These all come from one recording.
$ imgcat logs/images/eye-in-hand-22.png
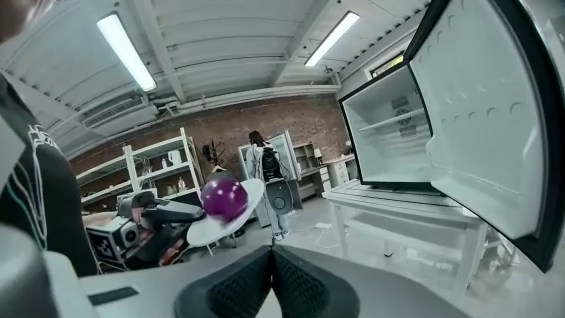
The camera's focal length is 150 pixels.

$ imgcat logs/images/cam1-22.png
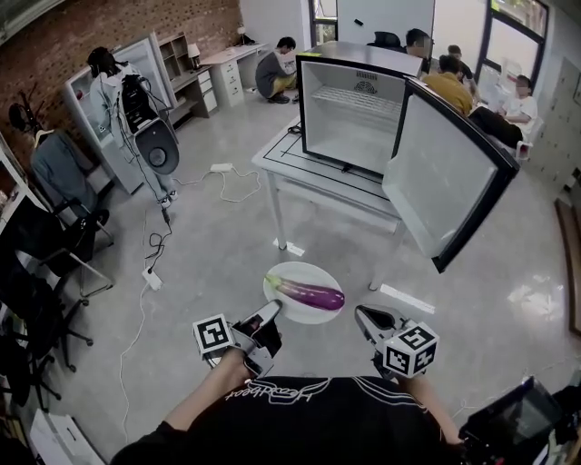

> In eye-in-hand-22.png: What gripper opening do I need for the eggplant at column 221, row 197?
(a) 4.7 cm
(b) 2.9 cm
a
